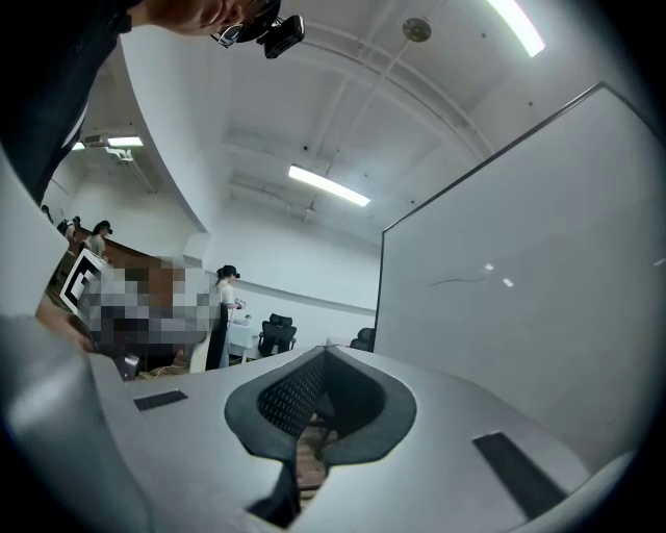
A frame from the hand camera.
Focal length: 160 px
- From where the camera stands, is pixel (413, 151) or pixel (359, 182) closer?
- pixel (413, 151)
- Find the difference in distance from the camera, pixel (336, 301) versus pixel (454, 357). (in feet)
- 10 ft
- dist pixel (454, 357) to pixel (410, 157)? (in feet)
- 10 ft
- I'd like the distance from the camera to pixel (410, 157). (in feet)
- 7 ft
